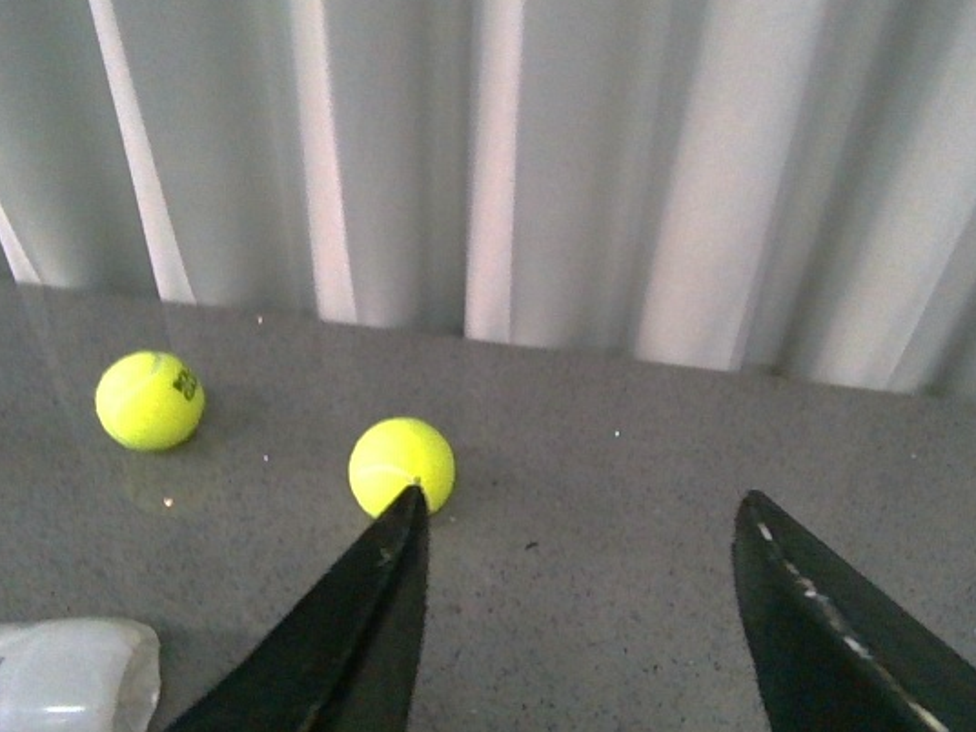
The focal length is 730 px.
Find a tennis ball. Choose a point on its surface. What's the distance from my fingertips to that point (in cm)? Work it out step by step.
Where the fingertips would meet: at (567, 508), depth ≈ 10.0 cm
Tennis ball: at (152, 399), depth ≈ 49.5 cm
Forward = object depth − fingertip depth = 49.5 − 10.0 = 39.5 cm
Right of the fingertips ≈ -25.4 cm
Down from the fingertips ≈ 1.4 cm
Distance = √(forward² + right² + down²) = √(39.5² + (-25.4)² + 1.4²) = 47.0 cm
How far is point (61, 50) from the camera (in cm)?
57.8
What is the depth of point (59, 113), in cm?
60.9
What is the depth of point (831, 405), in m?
0.635
